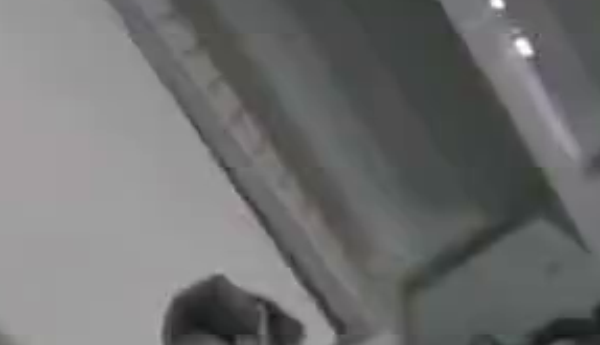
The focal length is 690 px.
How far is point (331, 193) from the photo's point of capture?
4.321 ft

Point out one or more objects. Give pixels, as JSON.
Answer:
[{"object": "grey cloth", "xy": [220, 337]}]

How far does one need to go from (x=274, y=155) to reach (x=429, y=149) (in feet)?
1.226

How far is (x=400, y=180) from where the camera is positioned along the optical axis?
1.394 meters

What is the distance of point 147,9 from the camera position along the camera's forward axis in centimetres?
98.8

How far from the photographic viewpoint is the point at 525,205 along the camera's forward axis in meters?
1.374

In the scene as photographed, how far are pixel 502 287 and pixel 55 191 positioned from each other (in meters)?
0.946

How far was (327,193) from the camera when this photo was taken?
1.290 m

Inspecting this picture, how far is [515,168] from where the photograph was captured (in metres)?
1.376

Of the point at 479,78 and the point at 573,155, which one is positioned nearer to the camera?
the point at 573,155

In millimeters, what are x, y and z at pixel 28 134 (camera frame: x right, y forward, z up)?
(-156, 387, 22)

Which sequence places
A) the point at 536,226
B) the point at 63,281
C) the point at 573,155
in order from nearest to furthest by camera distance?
the point at 63,281
the point at 573,155
the point at 536,226

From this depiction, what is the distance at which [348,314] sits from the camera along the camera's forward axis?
105.5cm

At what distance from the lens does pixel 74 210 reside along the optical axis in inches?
15.06

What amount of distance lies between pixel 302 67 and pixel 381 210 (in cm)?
32.1

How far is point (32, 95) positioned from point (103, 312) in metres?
0.150

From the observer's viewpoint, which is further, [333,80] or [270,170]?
[333,80]

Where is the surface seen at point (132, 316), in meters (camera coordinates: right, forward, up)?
(-0.094, 0.374, -0.081)
